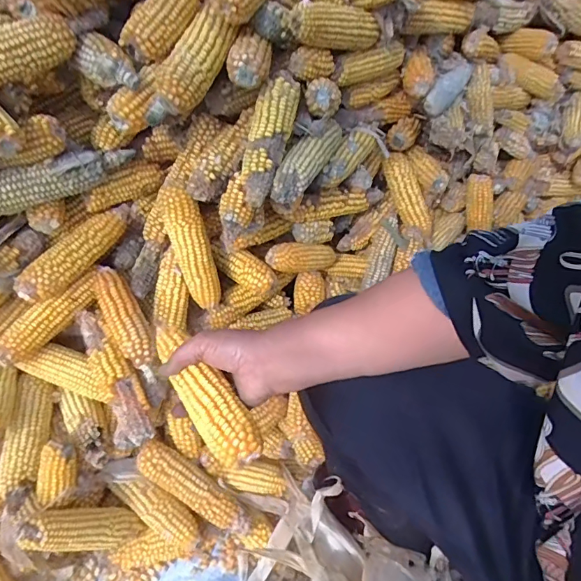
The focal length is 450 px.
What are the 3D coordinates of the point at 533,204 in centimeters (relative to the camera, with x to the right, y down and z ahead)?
(52.8, -18.6, 97.5)

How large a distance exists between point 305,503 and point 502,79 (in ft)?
2.659

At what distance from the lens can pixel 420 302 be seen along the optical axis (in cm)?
35.3

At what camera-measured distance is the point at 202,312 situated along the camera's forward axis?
637 millimetres

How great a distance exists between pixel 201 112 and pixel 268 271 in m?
0.236

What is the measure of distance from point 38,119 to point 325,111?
33.6 centimetres

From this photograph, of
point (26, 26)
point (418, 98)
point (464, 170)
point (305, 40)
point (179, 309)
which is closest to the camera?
point (26, 26)

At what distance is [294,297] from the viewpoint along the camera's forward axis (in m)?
0.740

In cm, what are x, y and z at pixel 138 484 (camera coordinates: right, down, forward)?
(-21.4, 27.4, 63.2)

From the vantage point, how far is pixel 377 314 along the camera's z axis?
1.203ft

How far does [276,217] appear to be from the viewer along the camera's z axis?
0.677 metres

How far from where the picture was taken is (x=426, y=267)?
0.358 meters

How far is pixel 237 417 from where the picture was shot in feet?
1.367

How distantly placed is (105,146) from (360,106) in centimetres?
38.6

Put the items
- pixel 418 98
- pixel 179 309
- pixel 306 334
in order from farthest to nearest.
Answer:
pixel 418 98 > pixel 179 309 > pixel 306 334

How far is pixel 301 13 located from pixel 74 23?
24.3 centimetres

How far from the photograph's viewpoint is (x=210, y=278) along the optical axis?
61.9 cm

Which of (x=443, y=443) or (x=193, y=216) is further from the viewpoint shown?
(x=193, y=216)

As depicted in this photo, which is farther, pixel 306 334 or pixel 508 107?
pixel 508 107

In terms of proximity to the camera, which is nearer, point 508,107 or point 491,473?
point 491,473

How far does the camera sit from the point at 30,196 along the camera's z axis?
52.4 cm

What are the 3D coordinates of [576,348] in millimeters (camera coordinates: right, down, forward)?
(159, 32, 250)

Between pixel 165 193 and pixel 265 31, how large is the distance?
223mm
